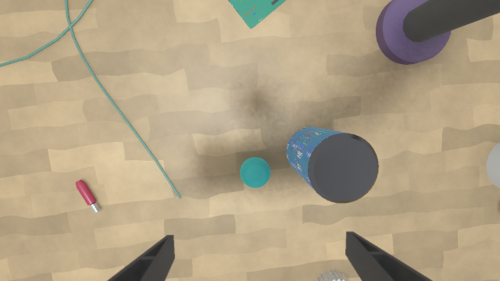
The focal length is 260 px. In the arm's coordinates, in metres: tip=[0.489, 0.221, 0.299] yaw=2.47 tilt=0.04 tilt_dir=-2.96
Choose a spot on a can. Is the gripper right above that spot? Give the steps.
Can: pixel (333, 163)
Spot straight below the gripper: (248, 163)
Offset right in the picture ≈ 0.075 m
Offset up in the picture ≈ 0.016 m
Picture right, in the arm's axes = (cos(yaw), sin(yaw)) = (cos(2.47), sin(2.47)) = (-0.783, 0.622)
Picture up, in the arm's axes = (-sin(yaw), cos(yaw)) = (-0.622, -0.783)
Move = offset right × picture right + offset up × picture up = 0.075 × (-0.783, 0.622) + 0.016 × (-0.622, -0.783) = (-0.069, 0.034) m
New position = tip + move = (0.489, 0.221) + (-0.069, 0.034) = (0.420, 0.255) m
Distance to move = √((-0.069)² + 0.034²) = 0.077 m
Lined up (within 0.02 m)? 0.077 ≥ 0.02, so no
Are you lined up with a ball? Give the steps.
Ball: pixel (255, 172)
Spot straight below the gripper: (248, 163)
Offset right in the picture ≈ 0.008 m
Offset up in the picture ≈ -0.010 m
Picture right, in the arm's axes = (cos(yaw), sin(yaw)) = (cos(2.47), sin(2.47)) = (-0.783, 0.622)
Picture up, in the arm's axes = (-sin(yaw), cos(yaw)) = (-0.622, -0.783)
Move = offset right × picture right + offset up × picture up = 0.008 × (-0.783, 0.622) + (-0.010) × (-0.622, -0.783) = (0.000, 0.013) m
New position = tip + move = (0.489, 0.221) + (0.000, 0.013) = (0.489, 0.234) m
Distance to move = √(0.000² + 0.013²) = 0.013 m
Lined up (within 0.02 m)? 0.013 < 0.02, so yes
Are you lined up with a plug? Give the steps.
Plug: pixel (87, 195)
Spot straight below the gripper: (248, 163)
Offset right in the picture ≈ -0.211 m
Offset up in the picture ≈ -0.043 m
Picture right, in the arm's axes = (cos(yaw), sin(yaw)) = (cos(2.47), sin(2.47)) = (-0.783, 0.622)
Picture up, in the arm's axes = (-sin(yaw), cos(yaw)) = (-0.622, -0.783)
Move = offset right × picture right + offset up × picture up = -0.211 × (-0.783, 0.622) + (-0.043) × (-0.622, -0.783) = (0.192, -0.098) m
New position = tip + move = (0.489, 0.221) + (0.192, -0.098) = (0.681, 0.123) m
Distance to move = √(0.192² + (-0.098)²) = 0.216 m
Lined up (within 0.02 m)? 0.216 ≥ 0.02, so no
